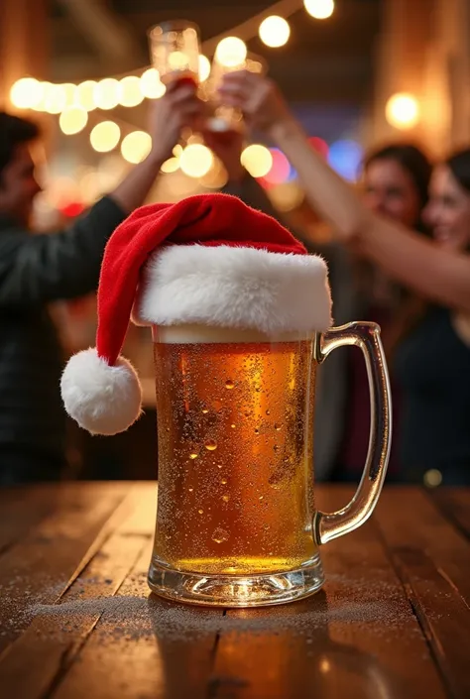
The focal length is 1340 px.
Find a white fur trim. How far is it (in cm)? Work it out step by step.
Location: (234, 289)
Opposite edges: (141, 285), (329, 294)
Apparent span = √((329 − 141)² + (294 − 285)²) = 188 px
Physical span ≈ 9.9 cm
Distance = focal length × physical span ÷ apparent span = 1340 × 9.9 ÷ 188 = 70.6 cm
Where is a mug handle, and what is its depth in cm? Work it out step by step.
Location: (377, 427)
Opposite edges: (355, 528), (367, 322)
Apparent span = √((367 − 355)² + (528 − 322)²) = 206 px
Physical span ≈ 11.6 cm
Distance = focal length × physical span ÷ apparent span = 1340 × 11.6 ÷ 206 = 75.5 cm
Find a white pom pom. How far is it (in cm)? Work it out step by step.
Location: (101, 393)
Opposite edges: (69, 360), (131, 423)
Apparent span = √((131 − 69)² + (423 − 360)²) = 88 px
Physical span ≈ 4.8 cm
Distance = focal length × physical span ÷ apparent span = 1340 × 4.8 ÷ 88 = 73.1 cm
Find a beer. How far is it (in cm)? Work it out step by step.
Location: (235, 455)
Opposite edges: (233, 574), (235, 342)
Apparent span = √((235 − 233)² + (574 − 342)²) = 232 px
Physical span ≈ 12.3 cm
Distance = focal length × physical span ÷ apparent span = 1340 × 12.3 ÷ 232 = 71.0 cm
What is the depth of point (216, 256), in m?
0.695
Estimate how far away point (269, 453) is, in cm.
71.2
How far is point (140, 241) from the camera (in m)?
0.704
